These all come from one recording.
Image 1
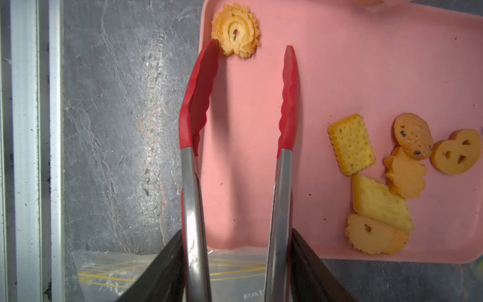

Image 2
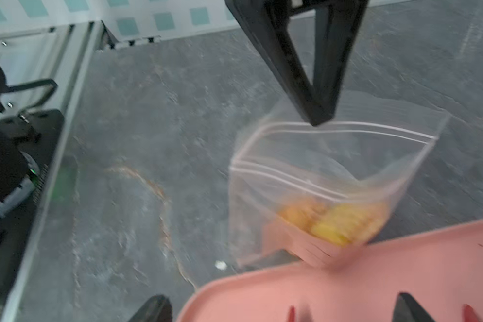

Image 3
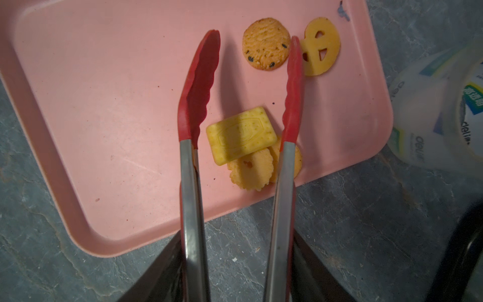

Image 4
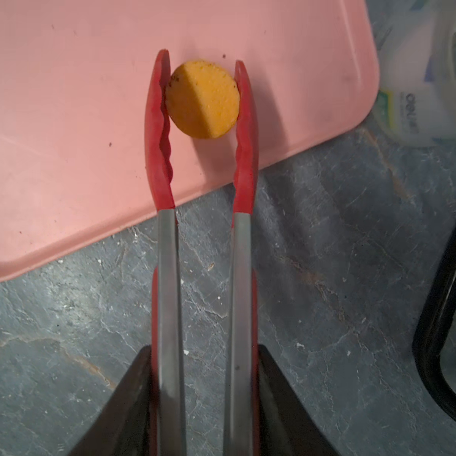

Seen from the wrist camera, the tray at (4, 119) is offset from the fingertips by 12.5 centimetres to the left.
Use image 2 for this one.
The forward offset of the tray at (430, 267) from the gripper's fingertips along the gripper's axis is 12.2 centimetres.
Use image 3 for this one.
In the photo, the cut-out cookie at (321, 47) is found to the right of the gripper.
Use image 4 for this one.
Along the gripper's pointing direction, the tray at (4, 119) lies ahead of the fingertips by 10.3 centimetres.
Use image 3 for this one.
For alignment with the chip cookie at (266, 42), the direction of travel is right.
